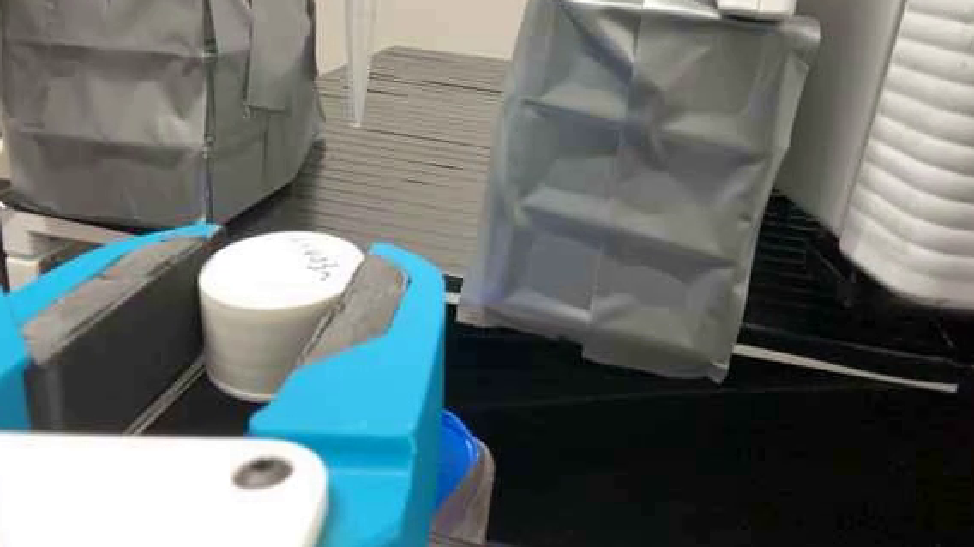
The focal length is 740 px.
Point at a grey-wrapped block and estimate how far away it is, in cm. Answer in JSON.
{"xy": [647, 114], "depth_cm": 22.6}
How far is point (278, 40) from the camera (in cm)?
32.5
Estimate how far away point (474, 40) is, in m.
1.003
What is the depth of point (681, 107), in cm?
22.3
